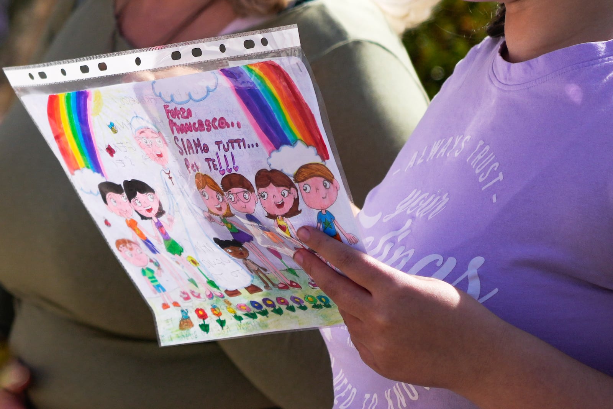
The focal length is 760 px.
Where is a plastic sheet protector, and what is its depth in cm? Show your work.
Location: (201, 176)
Endpoints: (98, 56), (326, 323)
Apparent size = √((326 - 98)² + (323 - 56)²) = 351 px
True size ≈ 30.0 cm
Distance from the camera = focal length × true size / apparent size = 760 × 30.0 / 351 = 65.0 cm
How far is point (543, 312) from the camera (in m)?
0.598
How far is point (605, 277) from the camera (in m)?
0.581
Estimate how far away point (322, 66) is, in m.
0.966
